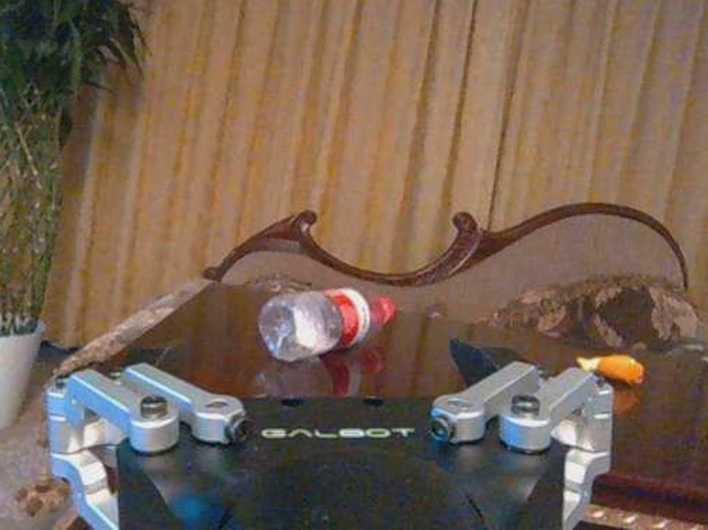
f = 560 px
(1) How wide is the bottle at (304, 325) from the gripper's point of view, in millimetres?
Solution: 59mm
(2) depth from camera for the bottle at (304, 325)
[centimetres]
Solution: 52.7cm
